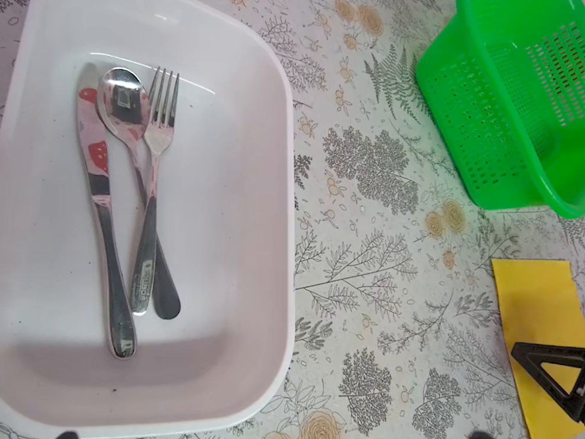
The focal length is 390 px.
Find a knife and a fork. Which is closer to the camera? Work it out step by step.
Knife: at (91, 130), depth ≈ 27.2 cm
Fork: at (165, 81), depth ≈ 31.2 cm
Depths: 27.2 < 31.2
Answer: knife
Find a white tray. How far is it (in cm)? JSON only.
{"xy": [205, 372], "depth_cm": 27.2}
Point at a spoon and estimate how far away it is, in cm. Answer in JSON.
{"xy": [122, 100], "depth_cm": 28.9}
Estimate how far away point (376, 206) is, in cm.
40.1
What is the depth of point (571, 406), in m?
0.36
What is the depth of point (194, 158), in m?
0.31
